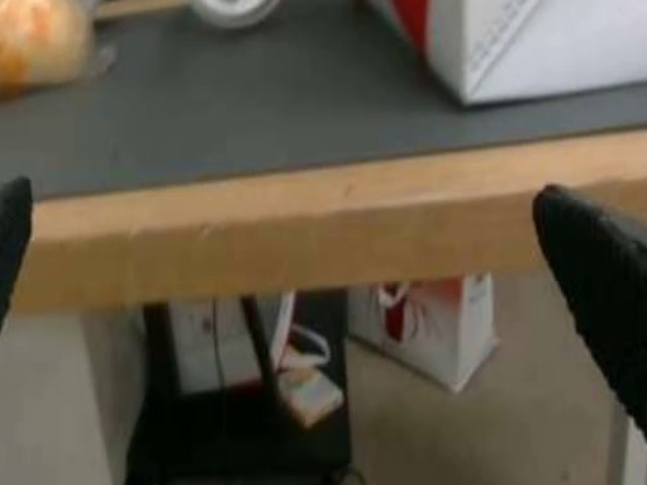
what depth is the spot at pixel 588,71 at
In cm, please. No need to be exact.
Depth: 32 centimetres.
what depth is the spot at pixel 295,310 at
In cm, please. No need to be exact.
Depth: 145 centimetres.
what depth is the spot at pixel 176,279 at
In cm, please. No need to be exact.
Depth: 28 centimetres.
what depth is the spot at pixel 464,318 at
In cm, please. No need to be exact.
Depth: 137 centimetres.
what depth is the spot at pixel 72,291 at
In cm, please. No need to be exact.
Depth: 28 centimetres.
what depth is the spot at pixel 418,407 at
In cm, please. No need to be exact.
Depth: 136 centimetres.
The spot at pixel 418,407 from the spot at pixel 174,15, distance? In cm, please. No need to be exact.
Roughly 97 centimetres.
